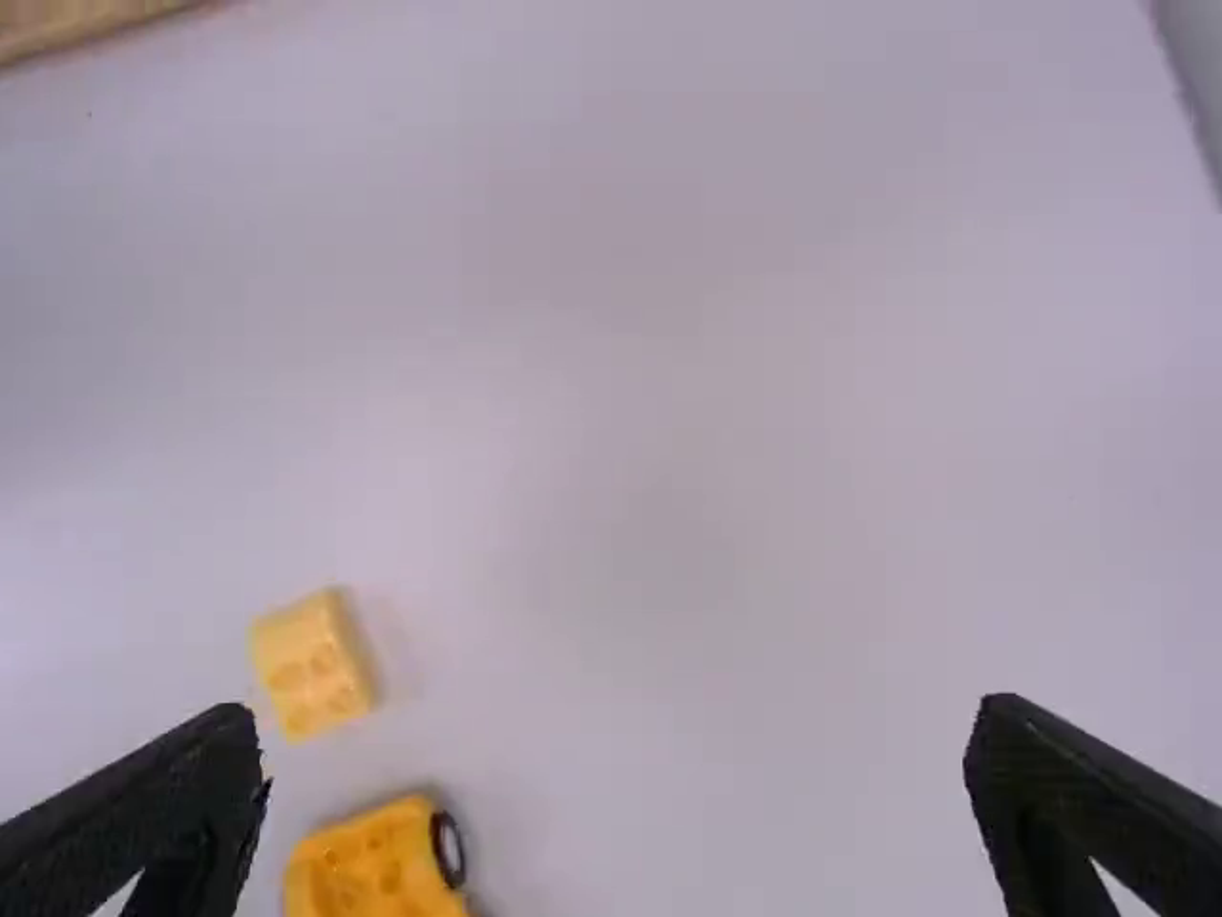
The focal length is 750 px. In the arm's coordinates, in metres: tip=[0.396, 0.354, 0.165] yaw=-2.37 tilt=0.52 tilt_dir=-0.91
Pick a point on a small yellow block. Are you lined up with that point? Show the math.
Small yellow block: pixel (312, 669)
Going straight down, the gripper lands at: (590, 587)
Error right in the picture ≈ -0.100 m
Error up in the picture ≈ -0.025 m
Picture right, in the arm's axes = (cos(yaw), sin(yaw)) = (cos(-2.37), sin(-2.37)) = (-0.717, -0.697)
Picture up, in the arm's axes = (-sin(yaw), cos(yaw)) = (0.697, -0.717)
Move = error right · picture right + error up · picture up = -0.100 · (-0.717, -0.697) + (-0.025) · (0.697, -0.717) = (0.054, 0.088) m
New position = tip + move = (0.396, 0.354) + (0.054, 0.088) = (0.450, 0.442) m
Length of the move = √(0.054² + 0.088²) = 0.103 m
Lined up (within 0.02 m)? 0.103 ≥ 0.02, so no
